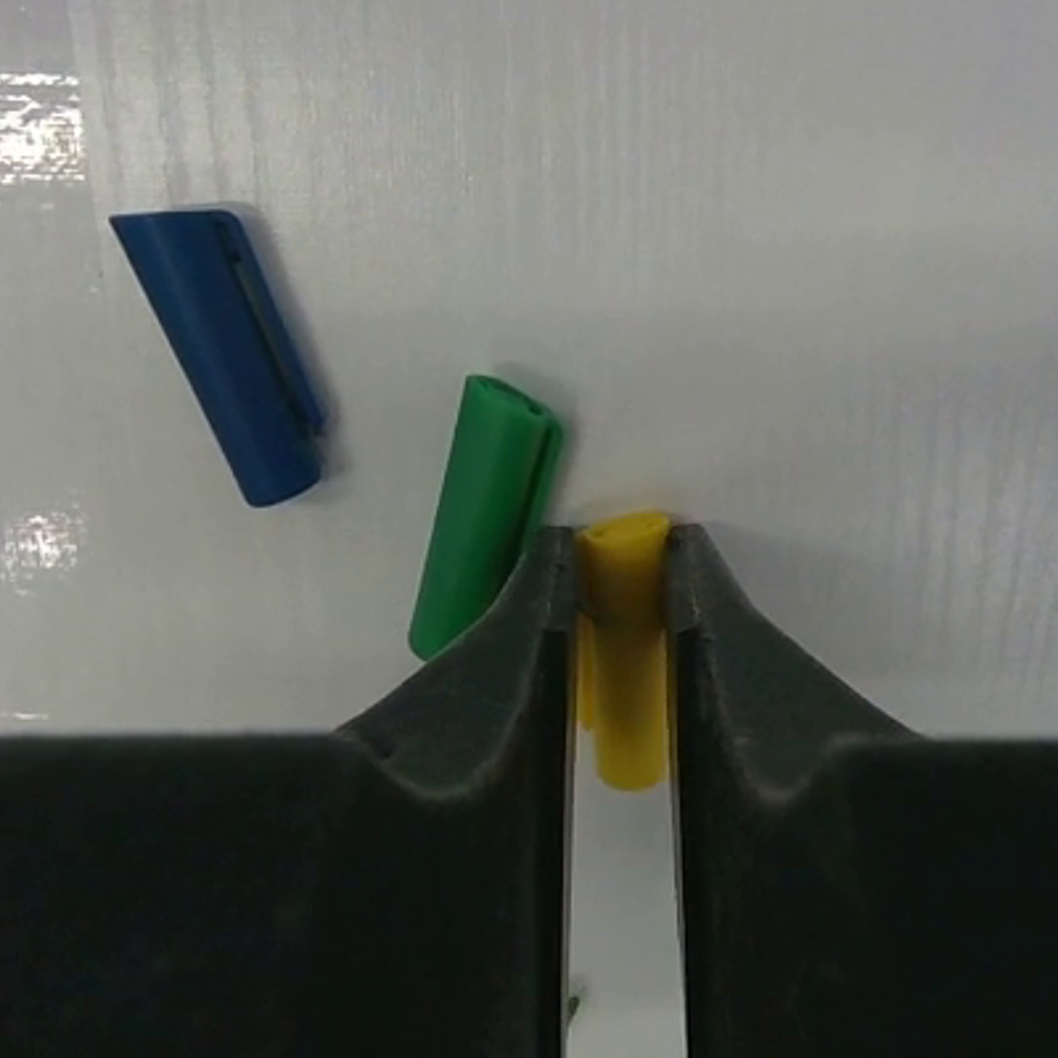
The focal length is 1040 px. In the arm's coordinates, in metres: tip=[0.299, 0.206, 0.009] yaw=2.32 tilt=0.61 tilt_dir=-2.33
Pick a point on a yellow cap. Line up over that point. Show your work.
Yellow cap: pixel (622, 554)
Going straight down, the gripper lands at: (622, 547)
Offset right in the picture ≈ 0.001 m
Offset up in the picture ≈ 0.002 m
Picture right, in the arm's axes = (cos(yaw), sin(yaw)) = (cos(2.32), sin(2.32)) = (-0.681, 0.732)
Picture up, in the arm's axes = (-sin(yaw), cos(yaw)) = (-0.732, -0.681)
Move = offset right * picture right + offset up * picture up = 0.001 * (-0.681, 0.732) + 0.002 * (-0.732, -0.681) = (-0.002, -0.001) m
New position = tip + move = (0.299, 0.206) + (-0.002, -0.001) = (0.297, 0.205) m
Distance to move = sqrt((-0.002)^2 + (-0.001)^2) = 0.002 m
Already lined up (within 0.02 m)? 0.002 < 0.02, so yes
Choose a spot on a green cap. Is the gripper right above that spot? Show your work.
Green cap: pixel (503, 450)
Going straight down, the gripper lands at: (622, 547)
Offset right in the picture ≈ -0.014 m
Offset up in the picture ≈ 0.017 m
Picture right, in the arm's axes = (cos(yaw), sin(yaw)) = (cos(2.32), sin(2.32)) = (-0.681, 0.732)
Picture up, in the arm's axes = (-sin(yaw), cos(yaw)) = (-0.732, -0.681)
Move = offset right * picture right + offset up * picture up = -0.014 * (-0.681, 0.732) + 0.017 * (-0.732, -0.681) = (-0.003, -0.022) m
New position = tip + move = (0.299, 0.206) + (-0.003, -0.022) = (0.296, 0.184) m
Distance to move = sqrt((-0.003)^2 + (-0.022)^2) = 0.022 m
Lined up (within 0.02 m)? 0.022 >= 0.02, so no
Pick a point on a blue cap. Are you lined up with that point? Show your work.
Blue cap: pixel (194, 257)
Going straight down, the gripper lands at: (622, 547)
Offset right in the picture ≈ -0.052 m
Offset up in the picture ≈ 0.043 m
Picture right, in the arm's axes = (cos(yaw), sin(yaw)) = (cos(2.32), sin(2.32)) = (-0.681, 0.732)
Picture up, in the arm's axes = (-sin(yaw), cos(yaw)) = (-0.732, -0.681)
Move = offset right * picture right + offset up * picture up = -0.052 * (-0.681, 0.732) + 0.043 * (-0.732, -0.681) = (0.004, -0.067) m
New position = tip + move = (0.299, 0.206) + (0.004, -0.067) = (0.303, 0.139) m
Distance to move = sqrt(0.004^2 + (-0.067)^2) = 0.067 m
Lined up (within 0.02 m)? 0.067 >= 0.02, so no
